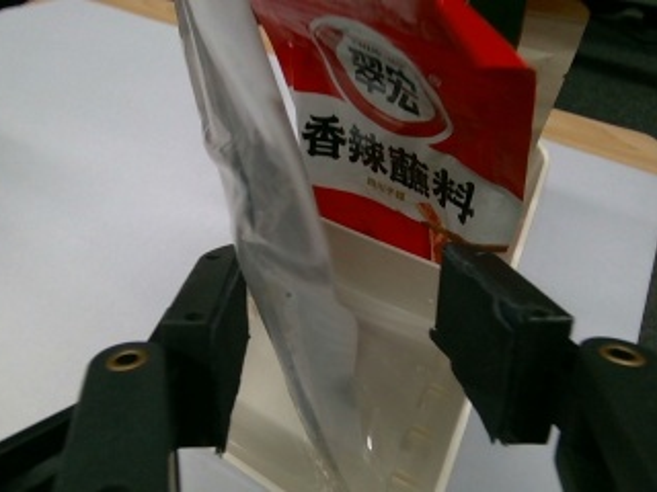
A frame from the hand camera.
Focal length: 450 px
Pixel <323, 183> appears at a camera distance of 280 mm.
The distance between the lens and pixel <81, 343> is 286 mm.
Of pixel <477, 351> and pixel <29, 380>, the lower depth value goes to pixel <477, 351>.
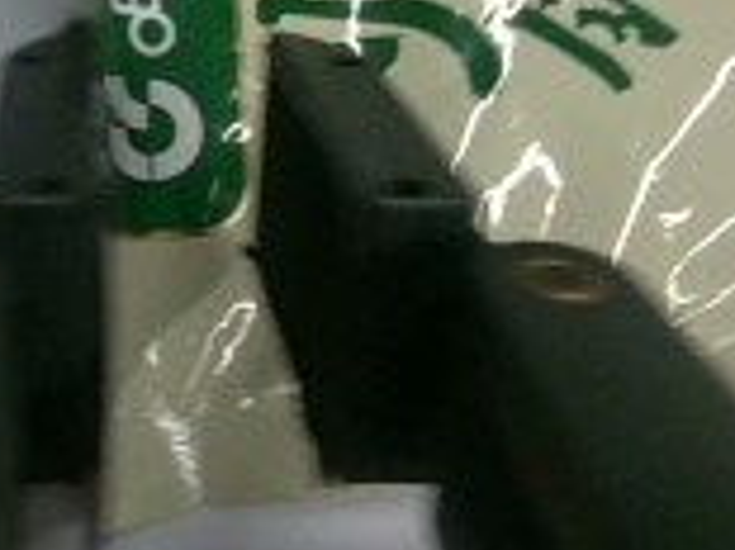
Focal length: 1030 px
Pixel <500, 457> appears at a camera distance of 70 mm.
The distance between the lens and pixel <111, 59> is 97 mm.
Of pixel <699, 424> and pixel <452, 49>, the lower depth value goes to pixel <699, 424>.
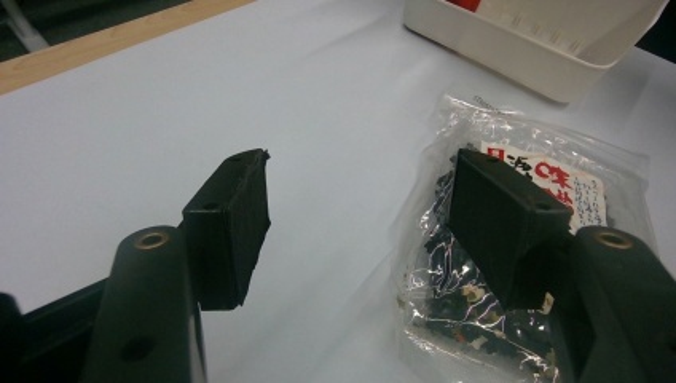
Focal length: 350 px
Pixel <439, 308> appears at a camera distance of 196 mm.
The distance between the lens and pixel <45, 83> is 291 mm.
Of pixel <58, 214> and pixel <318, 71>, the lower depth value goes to pixel <58, 214>.
